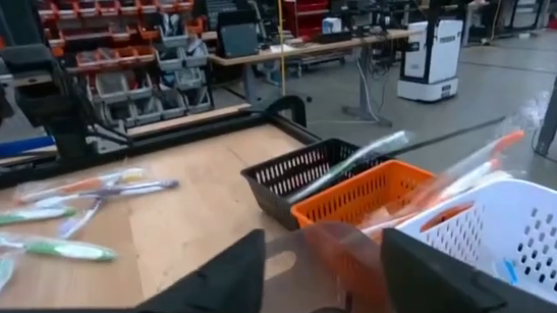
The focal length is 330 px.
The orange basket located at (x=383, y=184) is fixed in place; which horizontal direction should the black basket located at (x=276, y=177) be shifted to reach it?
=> Right.
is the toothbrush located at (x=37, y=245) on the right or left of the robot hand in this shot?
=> Left.
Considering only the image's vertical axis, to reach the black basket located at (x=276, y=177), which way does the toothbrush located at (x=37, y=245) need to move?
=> Up.
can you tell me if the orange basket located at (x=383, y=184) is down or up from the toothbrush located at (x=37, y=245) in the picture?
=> Up.
